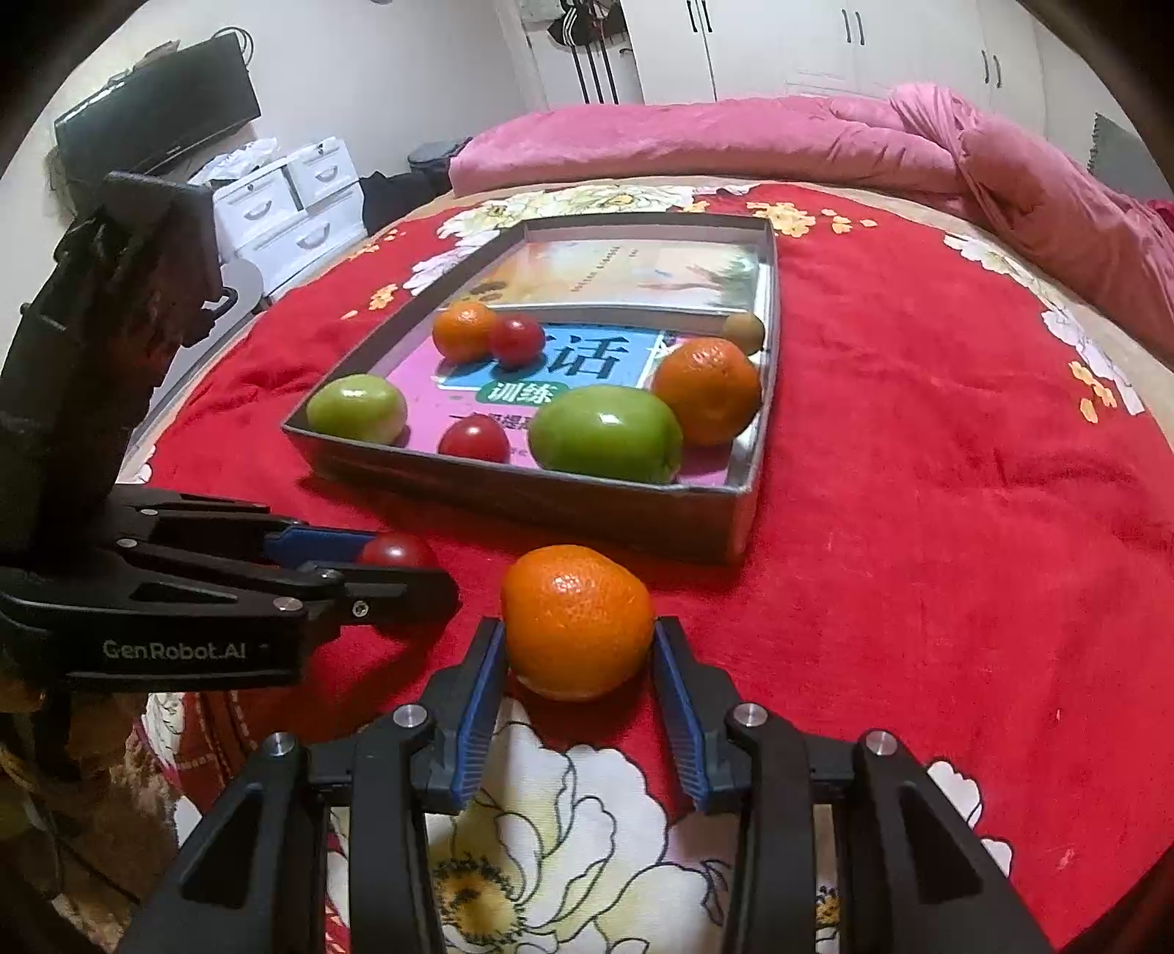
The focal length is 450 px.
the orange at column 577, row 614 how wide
4 cm.
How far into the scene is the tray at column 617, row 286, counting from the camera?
26 cm.
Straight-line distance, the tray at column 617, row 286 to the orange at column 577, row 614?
23 cm.
